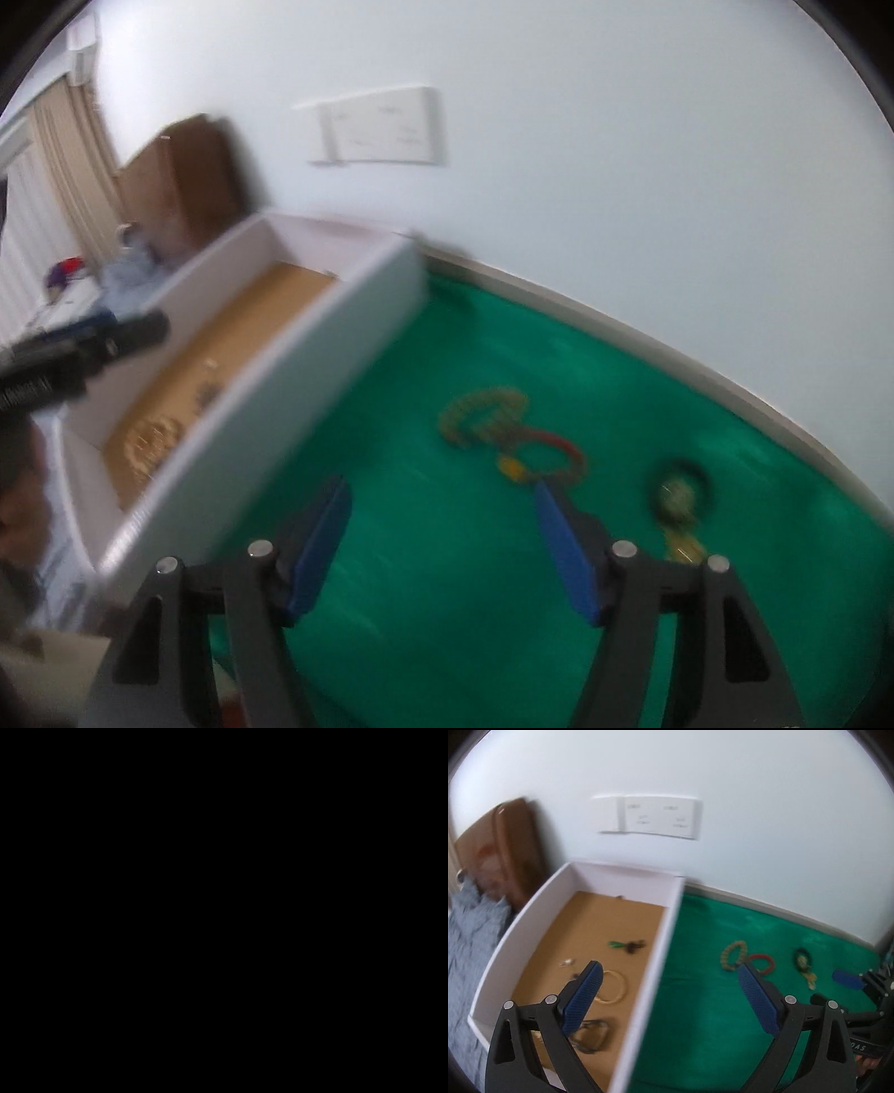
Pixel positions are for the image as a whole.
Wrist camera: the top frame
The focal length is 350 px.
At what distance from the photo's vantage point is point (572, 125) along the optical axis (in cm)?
22.0

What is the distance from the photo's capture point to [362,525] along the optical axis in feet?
0.85

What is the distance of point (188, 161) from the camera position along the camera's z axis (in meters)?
0.42

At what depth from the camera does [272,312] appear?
17.21 inches

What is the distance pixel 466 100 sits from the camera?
0.825 feet

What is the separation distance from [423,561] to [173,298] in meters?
0.47

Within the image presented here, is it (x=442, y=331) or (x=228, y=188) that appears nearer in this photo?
(x=442, y=331)

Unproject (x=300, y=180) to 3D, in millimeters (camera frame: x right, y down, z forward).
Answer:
(-231, -296, 465)

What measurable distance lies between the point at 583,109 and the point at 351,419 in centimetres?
34.7

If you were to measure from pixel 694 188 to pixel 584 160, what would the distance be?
0.09 metres

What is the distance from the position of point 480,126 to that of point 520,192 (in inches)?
2.93

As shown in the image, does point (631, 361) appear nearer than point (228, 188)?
Yes

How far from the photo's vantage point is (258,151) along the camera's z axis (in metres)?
0.46

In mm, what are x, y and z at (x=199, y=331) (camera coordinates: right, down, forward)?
(-378, -55, 433)

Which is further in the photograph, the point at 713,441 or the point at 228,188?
the point at 228,188

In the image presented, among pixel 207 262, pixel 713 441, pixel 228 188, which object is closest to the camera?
pixel 713 441

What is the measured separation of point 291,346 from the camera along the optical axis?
260mm

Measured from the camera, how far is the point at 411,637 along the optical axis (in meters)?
0.20

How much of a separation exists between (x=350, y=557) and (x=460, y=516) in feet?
0.32

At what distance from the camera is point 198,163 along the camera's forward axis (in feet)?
1.45

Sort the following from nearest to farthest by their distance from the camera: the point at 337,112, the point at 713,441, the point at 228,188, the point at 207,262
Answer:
1. the point at 713,441
2. the point at 337,112
3. the point at 207,262
4. the point at 228,188

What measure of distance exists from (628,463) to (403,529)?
0.669ft

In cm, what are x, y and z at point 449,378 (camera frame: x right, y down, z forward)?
(0.3, 1.5, 34.5)
